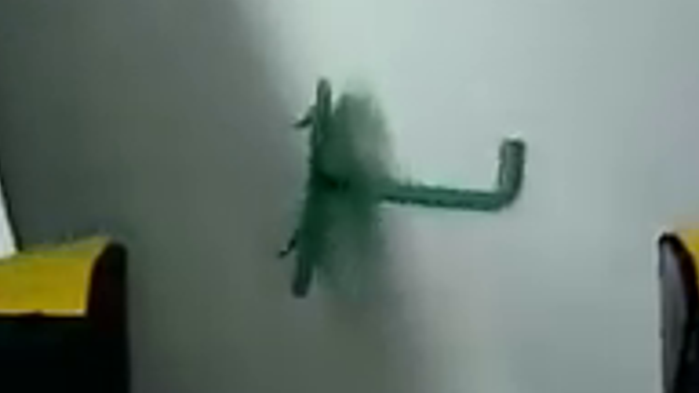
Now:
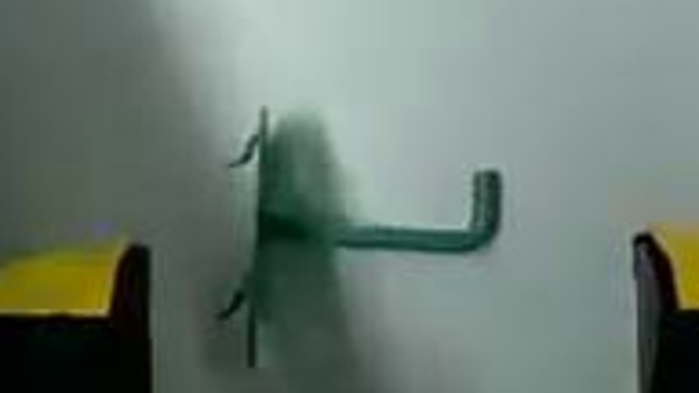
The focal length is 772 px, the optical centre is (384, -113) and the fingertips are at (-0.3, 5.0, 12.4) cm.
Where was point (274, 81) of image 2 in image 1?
[337, 57]
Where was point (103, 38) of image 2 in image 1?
[193, 23]
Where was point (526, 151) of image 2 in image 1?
[562, 128]
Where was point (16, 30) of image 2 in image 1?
[121, 17]
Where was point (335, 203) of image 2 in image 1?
[381, 162]
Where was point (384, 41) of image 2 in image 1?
[431, 26]
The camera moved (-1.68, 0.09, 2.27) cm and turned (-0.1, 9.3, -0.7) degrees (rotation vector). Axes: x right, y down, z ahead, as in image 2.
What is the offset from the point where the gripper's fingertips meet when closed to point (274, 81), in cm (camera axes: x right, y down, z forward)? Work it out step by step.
Match in image 1: (337, 57)
Lens distortion: small
Without the rotation = (337, 57) rotated by (0.1, -9.3, 0.7) degrees = (207, 58)
Shift in x = 207 - 274 = -67 px
Pixels from centre = 207 - 384 = -177 px
Depth = (focal length * move right - pixels from centre * move ahead) / shift = (772 * (-1.68) - (-177) * 2.27) / (-67) = (-1296.96 - (-401.79)) / (-67) = -895.17 / (-67) = 13.4 cm
Right of the camera ≈ -2.0 cm
Down from the camera ≈ 3.5 cm
Offset = (right, down, depth) - fingertips = (-2.0, 3.5, 13.4) - (-0.3, 5.0, 12.4) = (-1.7, -1.5, 1.0) cm
Would the fingertips close on that exact spot? maybe
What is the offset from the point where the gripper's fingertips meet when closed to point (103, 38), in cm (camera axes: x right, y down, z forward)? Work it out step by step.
Match in image 1: (193, 23)
Lens distortion: too large to triangulate
Depth ≈ 14.5 cm
Right of the camera ≈ -5.6 cm
Down from the camera ≈ 3.0 cm
Offset = (right, down, depth) - fingertips = (-5.6, 3.0, 14.5) - (-0.3, 5.0, 12.4) = (-5.3, -2.0, 2.1) cm
Would the fingertips close on that exact spot? no
